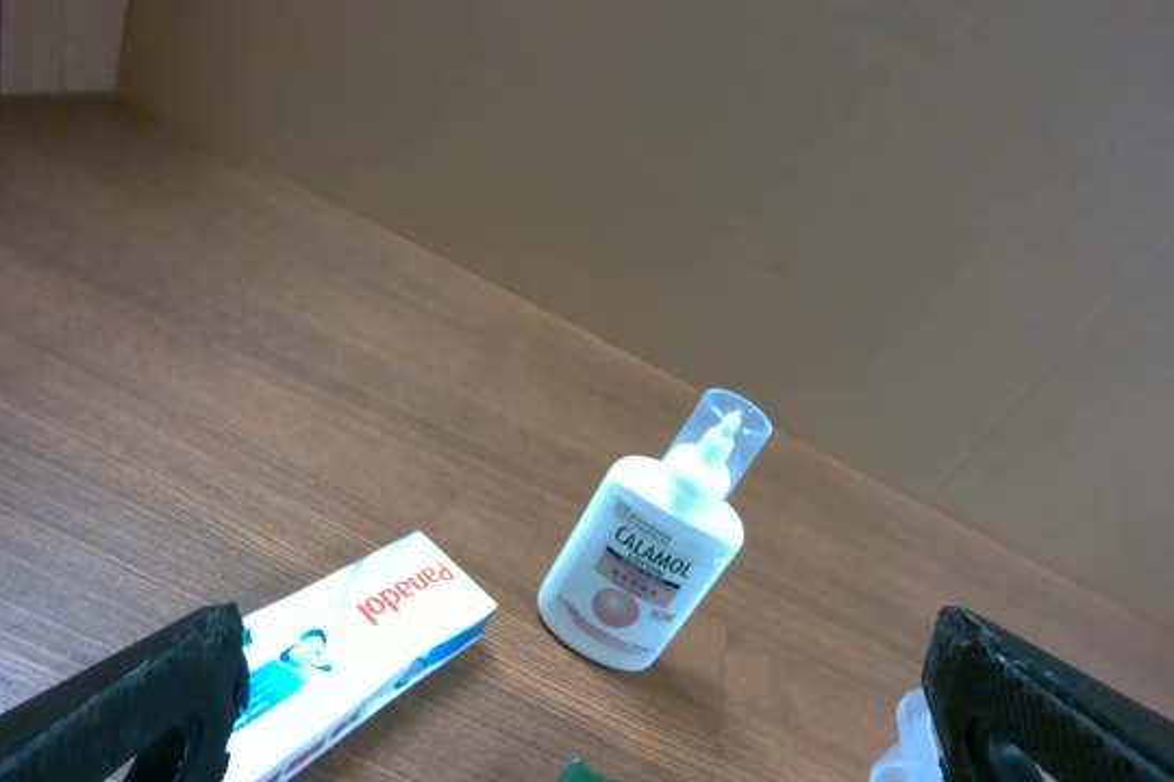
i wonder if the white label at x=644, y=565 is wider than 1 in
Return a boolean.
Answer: true
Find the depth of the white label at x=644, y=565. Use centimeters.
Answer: 29.1 cm
